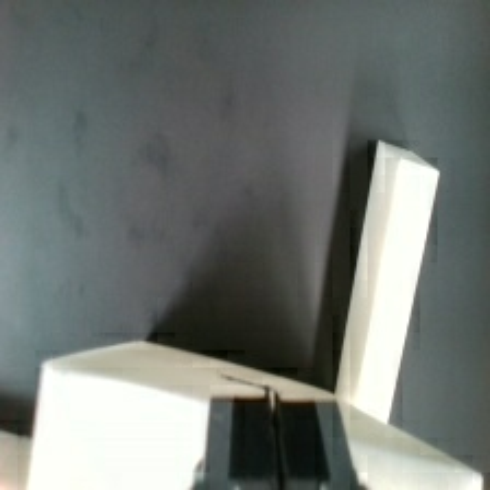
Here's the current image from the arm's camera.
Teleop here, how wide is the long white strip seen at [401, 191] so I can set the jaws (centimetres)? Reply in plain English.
That'd be about 3.3 cm.
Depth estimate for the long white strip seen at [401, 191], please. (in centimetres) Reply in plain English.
Around 17.6 cm.
